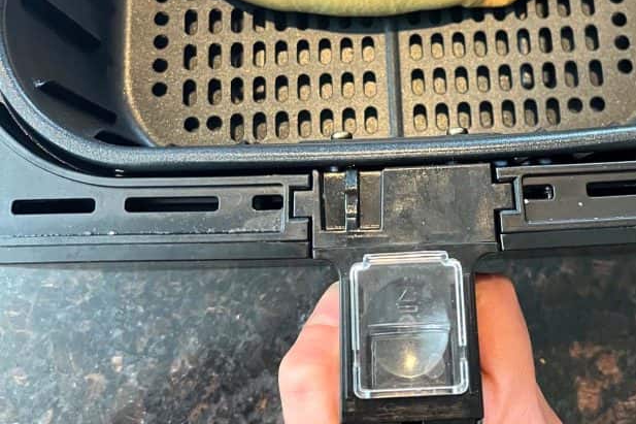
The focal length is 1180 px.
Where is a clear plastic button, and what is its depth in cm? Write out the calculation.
Location: (408, 325)
Edges: (403, 254), (412, 395)
Size in the image = √((412 − 403)² + (395 − 254)²) = 141 px
Physical size ≈ 4.2 cm
Distance from the camera = focal length × physical size / size in the image = 1180 × 4.2 / 141 = 35.1 cm
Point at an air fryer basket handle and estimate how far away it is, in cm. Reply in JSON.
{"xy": [409, 351], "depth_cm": 35.1}
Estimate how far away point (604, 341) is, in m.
0.464
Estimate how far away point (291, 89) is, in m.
0.466
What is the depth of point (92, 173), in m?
0.372
